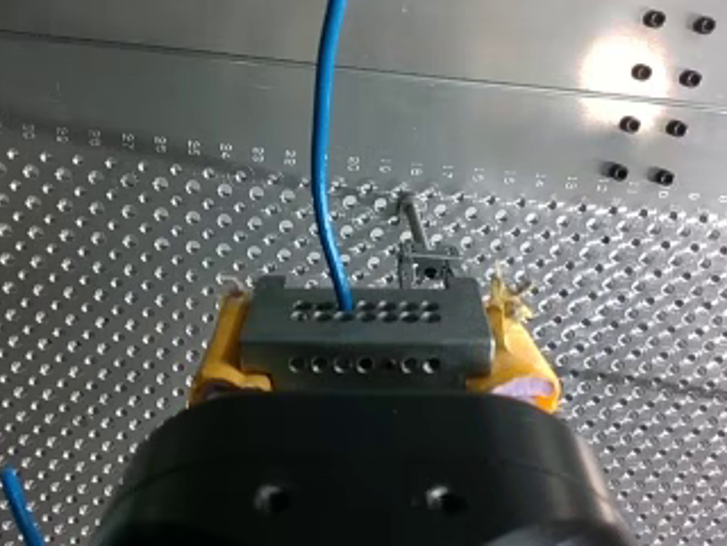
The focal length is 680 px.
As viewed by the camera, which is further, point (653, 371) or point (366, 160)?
point (653, 371)

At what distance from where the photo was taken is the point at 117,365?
0.483 metres

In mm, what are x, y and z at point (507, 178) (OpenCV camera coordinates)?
(92, -60, 434)

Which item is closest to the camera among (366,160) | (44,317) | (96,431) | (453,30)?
(453,30)

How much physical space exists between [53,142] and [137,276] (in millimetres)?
98

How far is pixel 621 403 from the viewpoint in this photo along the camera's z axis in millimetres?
502

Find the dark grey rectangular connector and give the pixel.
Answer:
(362, 326)

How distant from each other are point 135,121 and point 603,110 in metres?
0.286

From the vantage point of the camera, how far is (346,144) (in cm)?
42.5

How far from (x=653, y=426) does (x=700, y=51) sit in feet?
0.876

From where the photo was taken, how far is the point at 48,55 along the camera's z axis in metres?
0.403

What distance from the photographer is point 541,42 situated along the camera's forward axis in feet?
1.322

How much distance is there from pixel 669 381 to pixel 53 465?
0.463 metres

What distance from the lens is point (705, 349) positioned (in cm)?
48.5

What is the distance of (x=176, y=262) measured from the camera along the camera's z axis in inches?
17.90

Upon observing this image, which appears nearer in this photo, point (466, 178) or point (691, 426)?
point (466, 178)

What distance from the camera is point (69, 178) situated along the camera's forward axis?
1.415ft

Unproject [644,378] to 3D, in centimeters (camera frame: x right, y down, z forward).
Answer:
(20.3, 7.6, 49.3)
